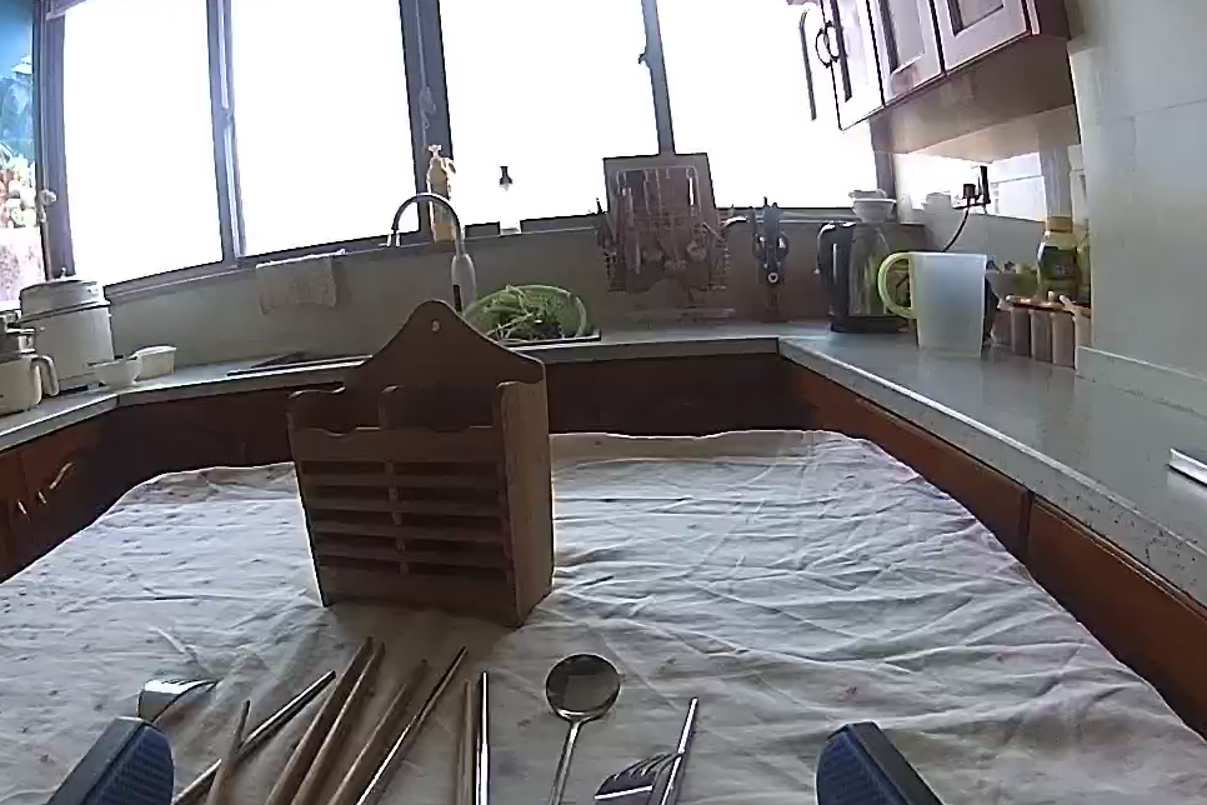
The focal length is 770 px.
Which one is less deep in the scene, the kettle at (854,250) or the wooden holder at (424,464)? The wooden holder, by the look of it.
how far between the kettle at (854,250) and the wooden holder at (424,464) I get 1.283m.
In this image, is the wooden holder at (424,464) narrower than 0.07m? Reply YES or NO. NO.
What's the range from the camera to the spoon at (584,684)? About 0.347m from the camera.
